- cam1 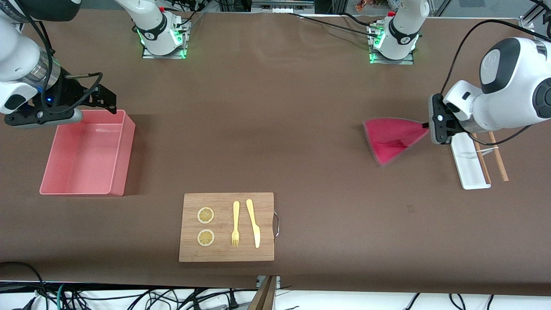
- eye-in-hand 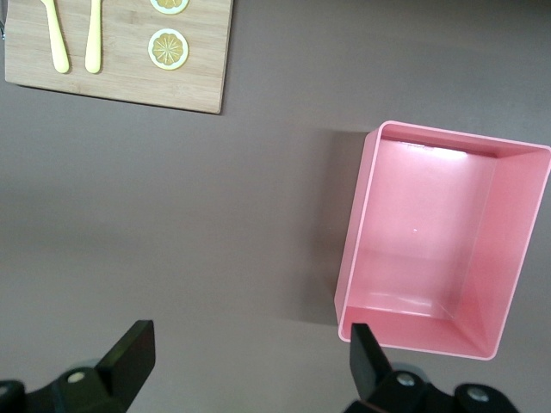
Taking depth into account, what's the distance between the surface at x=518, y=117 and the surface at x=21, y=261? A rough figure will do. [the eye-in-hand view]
34 inches
